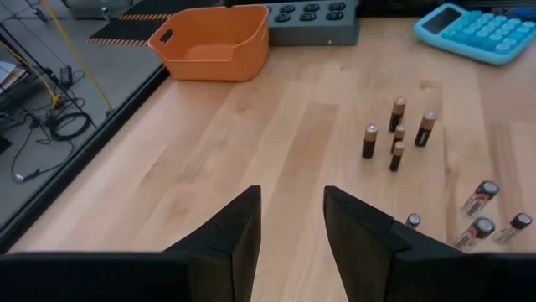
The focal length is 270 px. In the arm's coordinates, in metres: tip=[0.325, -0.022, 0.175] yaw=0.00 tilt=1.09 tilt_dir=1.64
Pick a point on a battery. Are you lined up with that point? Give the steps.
Battery: at (487, 191)
Where the gripper would land if it went straight down: below the picture
Gap right in the picture ≈ 0.166 m
Gap up in the picture ≈ 0.076 m
Picture right, in the arm's axes = (cos(yaw), sin(yaw)) = (cos(0.00), sin(0.00)) = (1.000, 0.000)
Picture up, in the arm's axes = (-sin(yaw), cos(yaw)) = (0.000, 1.000)
Move = gap right · picture right + gap up · picture up = 0.166 · (1.000, 0.000) + 0.076 · (0.000, 1.000) = (0.166, 0.076) m
Goal = tip + move = (0.325, -0.022) + (0.166, 0.076) = (0.491, 0.054) m
Length of the move = √(0.166² + 0.076²) = 0.183 m
Lined up (within 0.02 m)? 0.183 ≥ 0.02, so no
